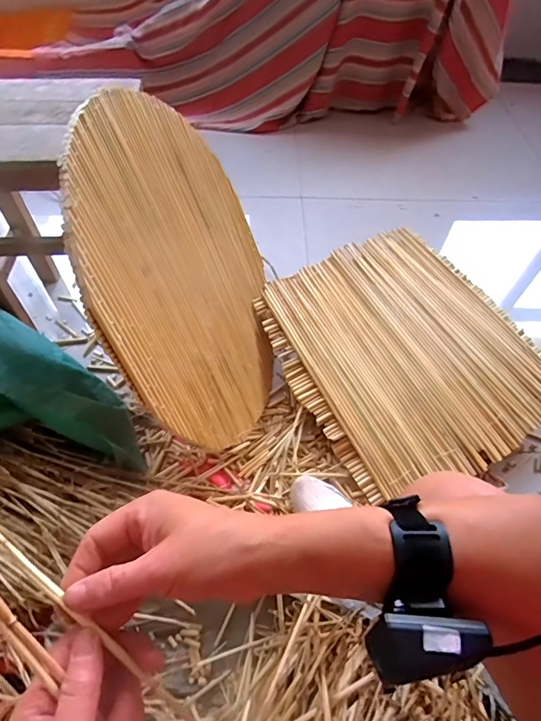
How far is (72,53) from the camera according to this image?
1.473 meters

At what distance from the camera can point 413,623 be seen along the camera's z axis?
0.260 meters

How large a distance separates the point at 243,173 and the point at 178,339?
3.073ft

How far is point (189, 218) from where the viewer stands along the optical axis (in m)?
0.749

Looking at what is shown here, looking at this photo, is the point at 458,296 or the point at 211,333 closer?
the point at 211,333

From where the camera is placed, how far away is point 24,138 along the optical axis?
66.4 cm

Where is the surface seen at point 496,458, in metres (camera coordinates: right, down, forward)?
(0.428, 0.186, 0.841)

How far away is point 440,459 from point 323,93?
129.9cm

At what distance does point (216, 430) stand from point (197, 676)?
35.6 centimetres

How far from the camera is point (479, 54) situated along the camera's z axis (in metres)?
1.428

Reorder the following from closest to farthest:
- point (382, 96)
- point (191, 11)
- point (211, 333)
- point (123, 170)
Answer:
point (123, 170)
point (211, 333)
point (191, 11)
point (382, 96)

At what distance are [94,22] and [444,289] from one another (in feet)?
5.377

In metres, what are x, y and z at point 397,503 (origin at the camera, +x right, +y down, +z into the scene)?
(0.085, 0.095, 0.295)

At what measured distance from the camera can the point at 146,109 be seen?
68.7 centimetres

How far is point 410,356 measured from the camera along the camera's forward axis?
92.6 centimetres

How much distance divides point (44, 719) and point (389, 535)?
21.3cm

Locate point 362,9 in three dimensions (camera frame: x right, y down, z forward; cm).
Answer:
(28.4, -108.9, 137.3)

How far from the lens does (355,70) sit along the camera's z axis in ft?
5.084

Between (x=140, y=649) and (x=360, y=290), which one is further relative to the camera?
(x=360, y=290)

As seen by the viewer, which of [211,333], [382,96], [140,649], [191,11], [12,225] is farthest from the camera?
[382,96]

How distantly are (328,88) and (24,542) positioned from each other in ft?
5.090

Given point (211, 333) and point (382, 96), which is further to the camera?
point (382, 96)

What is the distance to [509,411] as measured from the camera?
87.7 cm
